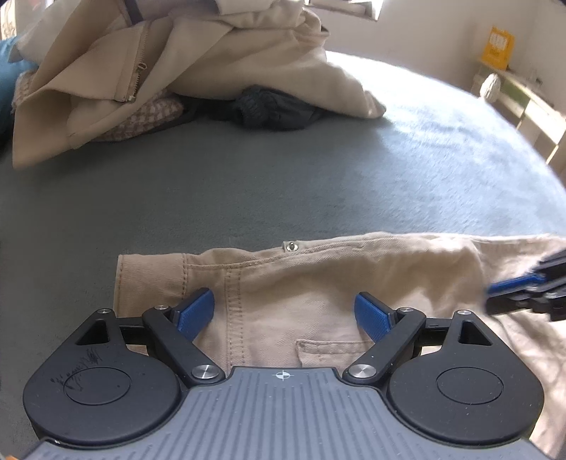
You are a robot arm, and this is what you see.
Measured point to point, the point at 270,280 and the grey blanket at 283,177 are 12.6 centimetres apart.
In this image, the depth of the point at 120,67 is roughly 19.7 centimetres.
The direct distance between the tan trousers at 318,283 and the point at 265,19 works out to 32.3 centimetres.
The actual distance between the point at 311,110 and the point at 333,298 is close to 24.9 centimetres.
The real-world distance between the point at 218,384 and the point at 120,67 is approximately 29.8 centimetres.
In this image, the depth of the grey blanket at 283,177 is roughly 24.5 centimetres.
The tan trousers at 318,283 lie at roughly 15.2 centimetres from the camera.
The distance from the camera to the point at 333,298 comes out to 15.1 centimetres.
